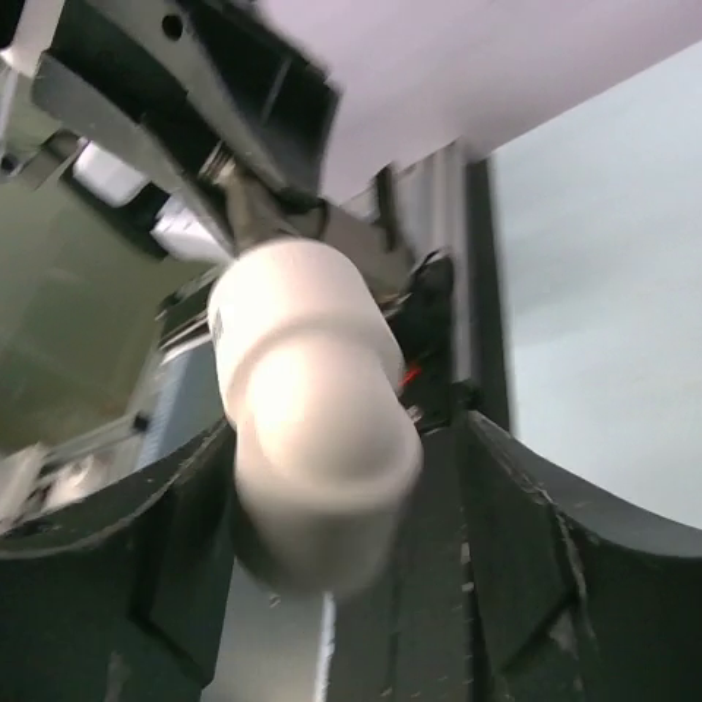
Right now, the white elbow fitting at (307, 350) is 45 mm from the gripper tips.
